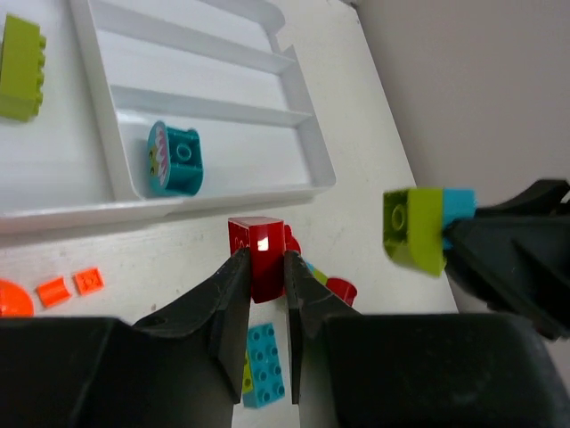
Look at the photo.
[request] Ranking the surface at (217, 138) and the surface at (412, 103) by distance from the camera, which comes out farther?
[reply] the surface at (412, 103)
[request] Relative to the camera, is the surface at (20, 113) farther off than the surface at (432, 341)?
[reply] yes
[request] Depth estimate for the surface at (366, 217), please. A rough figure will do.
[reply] 535 mm
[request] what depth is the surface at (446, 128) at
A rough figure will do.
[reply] 680 mm
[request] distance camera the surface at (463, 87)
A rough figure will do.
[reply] 652 mm
